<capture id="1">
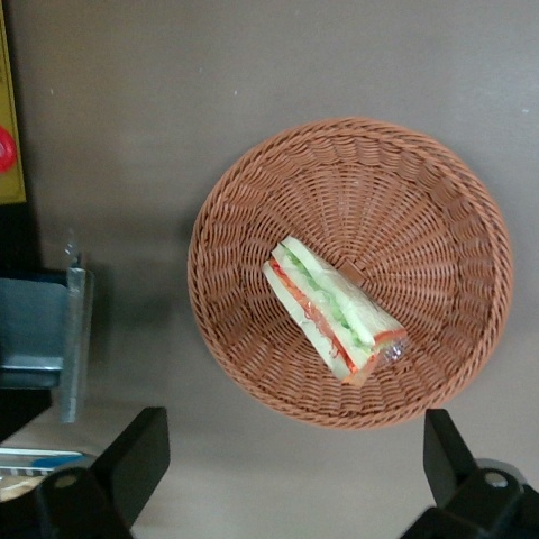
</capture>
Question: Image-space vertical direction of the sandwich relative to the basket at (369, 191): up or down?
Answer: down

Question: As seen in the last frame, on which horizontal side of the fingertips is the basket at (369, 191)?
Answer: right

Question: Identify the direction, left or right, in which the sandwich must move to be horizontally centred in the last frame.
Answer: left

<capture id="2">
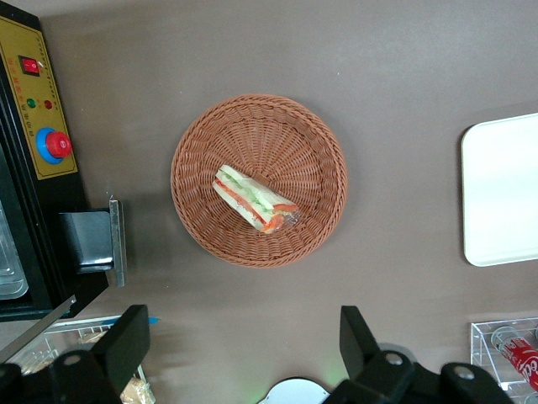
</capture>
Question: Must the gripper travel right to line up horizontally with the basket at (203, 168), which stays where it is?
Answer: No.

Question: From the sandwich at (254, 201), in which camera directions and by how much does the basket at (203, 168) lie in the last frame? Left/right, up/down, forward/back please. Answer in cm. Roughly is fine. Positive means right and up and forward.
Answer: [-9, 6, 8]

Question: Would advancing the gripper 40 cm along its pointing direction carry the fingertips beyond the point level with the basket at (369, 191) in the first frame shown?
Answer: Yes.

